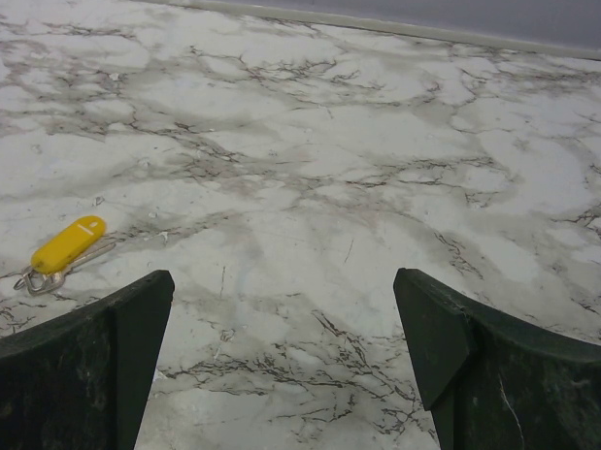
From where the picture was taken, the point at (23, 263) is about 234 mm away.
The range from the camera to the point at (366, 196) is 280 mm.
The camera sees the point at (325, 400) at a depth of 196 mm.
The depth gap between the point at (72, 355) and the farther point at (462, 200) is 200 mm.
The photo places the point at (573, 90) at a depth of 376 mm.
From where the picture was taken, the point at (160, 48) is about 384 mm away.
